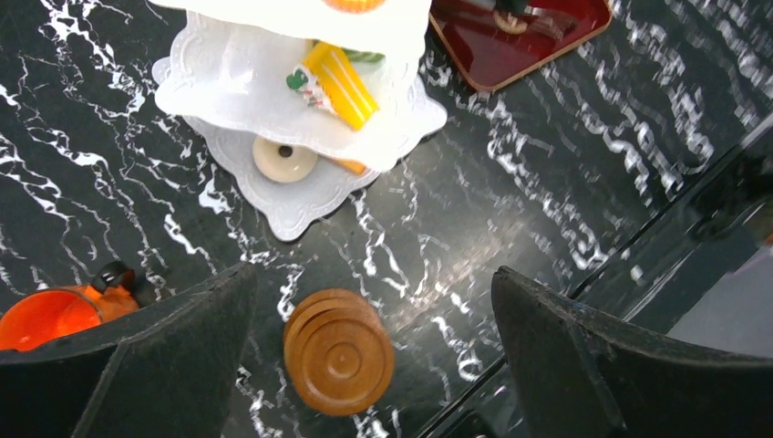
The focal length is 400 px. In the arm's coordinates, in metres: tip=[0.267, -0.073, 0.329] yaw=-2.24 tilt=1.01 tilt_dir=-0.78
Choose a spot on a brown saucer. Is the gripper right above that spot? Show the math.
Brown saucer: at (339, 355)
Where the gripper would land: (328, 270)
Offset right in the image ≈ 0.012 m
Offset up in the image ≈ -0.090 m
Image right, in the arm's axes = (cos(yaw), sin(yaw)) = (cos(-2.24), sin(-2.24)) = (-0.620, -0.784)
Image up, in the arm's axes = (-sin(yaw), cos(yaw)) = (0.784, -0.620)
Move = offset right · image right + offset up · image up = 0.012 · (-0.620, -0.784) + (-0.090) · (0.784, -0.620) = (-0.078, 0.046) m
Target = tip + move = (0.267, -0.073) + (-0.078, 0.046) = (0.189, -0.027) m
Length of the move = √((-0.078)² + 0.046²) = 0.091 m
Lined up (within 0.02 m)? 0.091 ≥ 0.02, so no
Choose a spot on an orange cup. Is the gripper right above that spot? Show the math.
Orange cup: at (63, 310)
Where the gripper would land: (328, 270)
Offset right in the image ≈ -0.268 m
Offset up in the image ≈ -0.042 m
Image right, in the arm's axes = (cos(yaw), sin(yaw)) = (cos(-2.24), sin(-2.24)) = (-0.620, -0.784)
Image up, in the arm's axes = (-sin(yaw), cos(yaw)) = (0.784, -0.620)
Move = offset right · image right + offset up · image up = -0.268 · (-0.620, -0.784) + (-0.042) · (0.784, -0.620) = (0.133, 0.236) m
Target = tip + move = (0.267, -0.073) + (0.133, 0.236) = (0.400, 0.163) m
Length of the move = √(0.133² + 0.236²) = 0.271 m
Lined up (within 0.02 m)? 0.271 ≥ 0.02, so no
